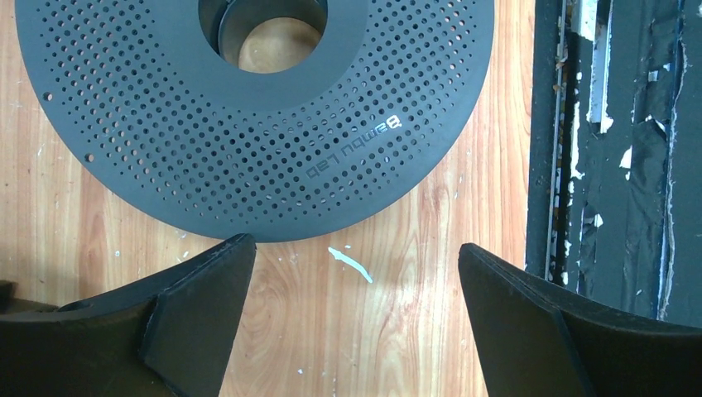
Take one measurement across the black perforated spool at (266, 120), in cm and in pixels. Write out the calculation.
Physical size ~ 16.9 cm
Edge pixels: (51, 120), (466, 120)
Apparent size = 466 - 51 = 415 px
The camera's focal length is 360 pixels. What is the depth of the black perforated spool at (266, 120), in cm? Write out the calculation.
Distance from the camera = focal length * physical size / apparent size = 360 * 16.9 / 415 = 14.7 cm
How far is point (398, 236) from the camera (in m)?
0.222
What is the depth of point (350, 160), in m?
0.148
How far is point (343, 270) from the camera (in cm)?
22.0
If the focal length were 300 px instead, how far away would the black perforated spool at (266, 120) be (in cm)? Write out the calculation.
Distance from the camera = focal length * physical size / apparent size = 300 * 16.9 / 415 = 12.2 cm
